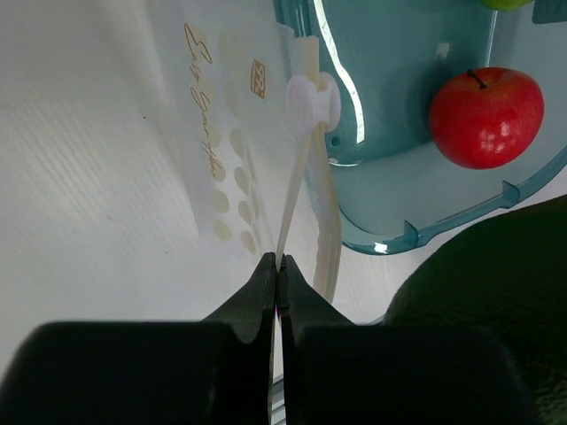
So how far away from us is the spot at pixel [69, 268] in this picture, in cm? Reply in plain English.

Its depth is about 25.3 centimetres.

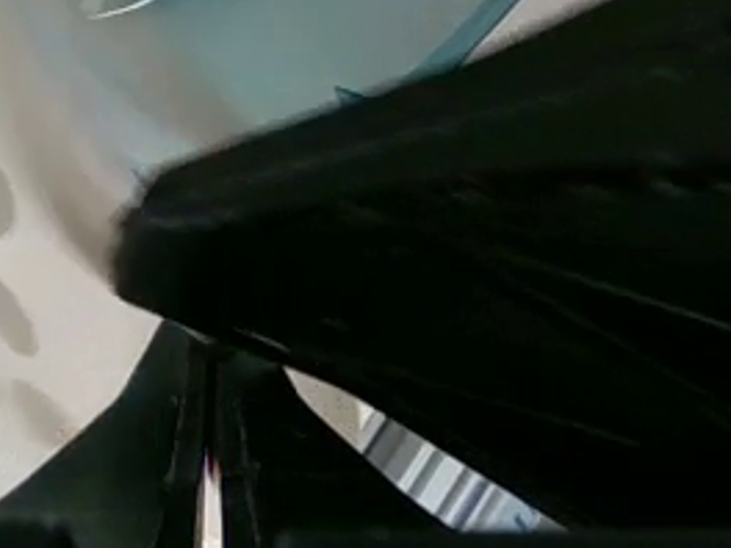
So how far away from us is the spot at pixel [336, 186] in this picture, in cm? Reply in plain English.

Its depth is about 10.3 centimetres.

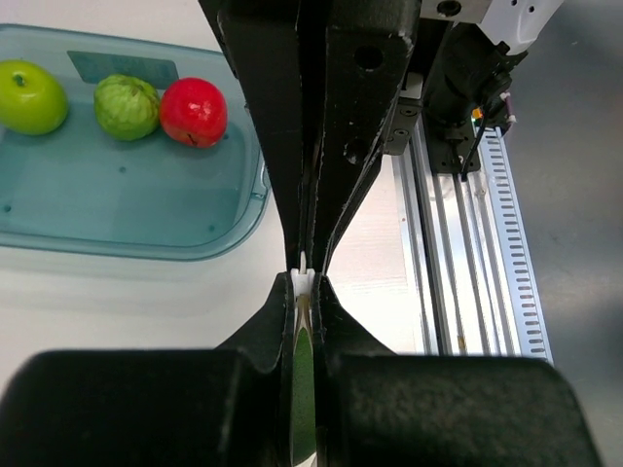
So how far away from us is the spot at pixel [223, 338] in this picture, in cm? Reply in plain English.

Its depth is about 42.6 centimetres.

